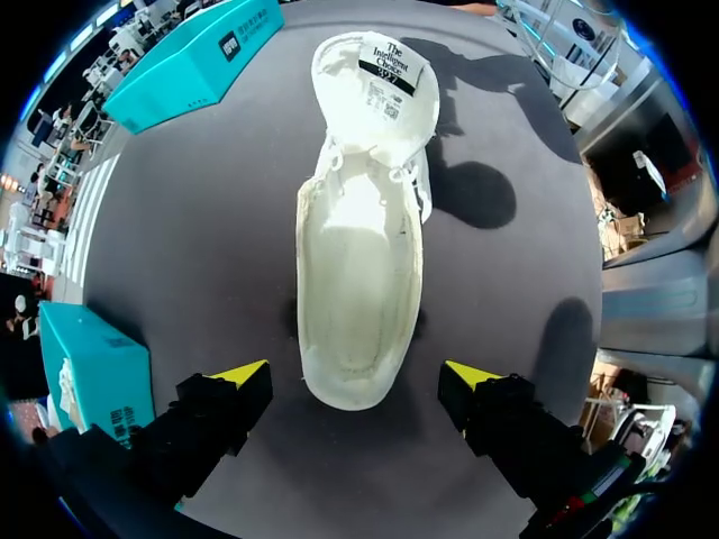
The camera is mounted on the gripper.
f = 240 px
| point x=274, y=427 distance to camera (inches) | 8.3 |
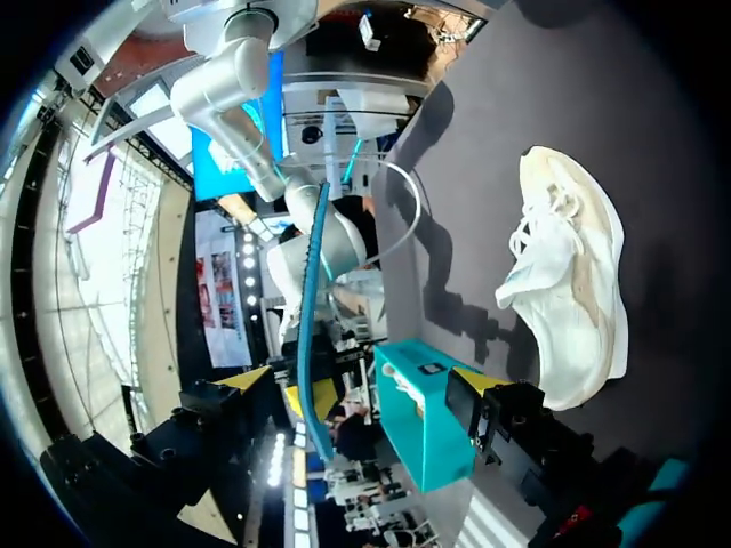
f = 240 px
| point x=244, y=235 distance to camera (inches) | 236.0 |
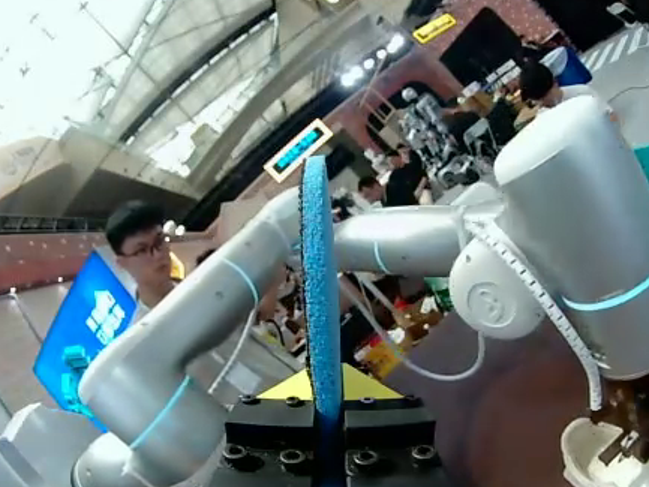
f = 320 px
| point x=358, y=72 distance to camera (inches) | 250.7 |
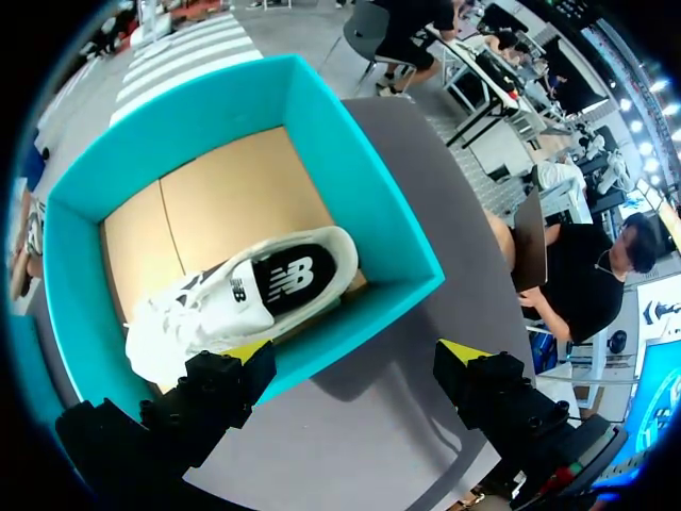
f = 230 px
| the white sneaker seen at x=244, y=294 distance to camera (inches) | 5.9 |
